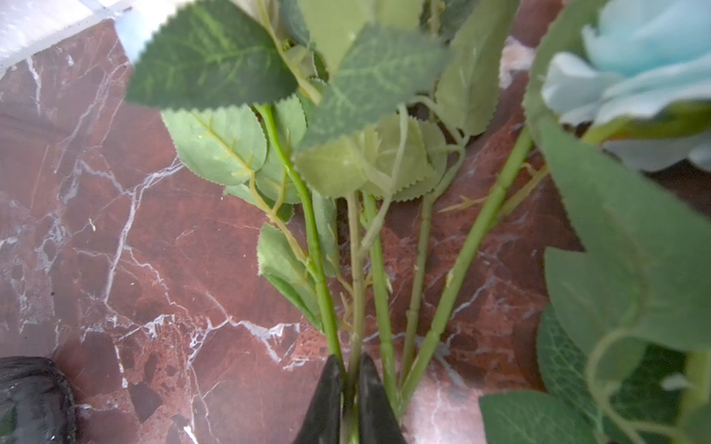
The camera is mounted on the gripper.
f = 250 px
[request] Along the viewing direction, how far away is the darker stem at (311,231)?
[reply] 105 millimetres or so.
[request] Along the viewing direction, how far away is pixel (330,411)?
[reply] 67 millimetres or so.
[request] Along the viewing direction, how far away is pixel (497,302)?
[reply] 100 millimetres or so.
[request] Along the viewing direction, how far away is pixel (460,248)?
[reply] 106 millimetres or so.
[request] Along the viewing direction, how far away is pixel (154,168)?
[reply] 173 millimetres or so.
